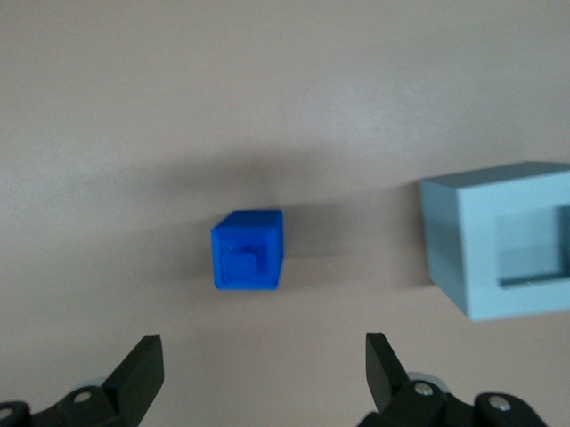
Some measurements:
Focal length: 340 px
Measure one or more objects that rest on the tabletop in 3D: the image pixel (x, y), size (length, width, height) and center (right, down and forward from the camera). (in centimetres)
- blue cube: [248, 246]; [4.8, 4.7, 7.5]; [-2.5, 2.4, 27.1] cm

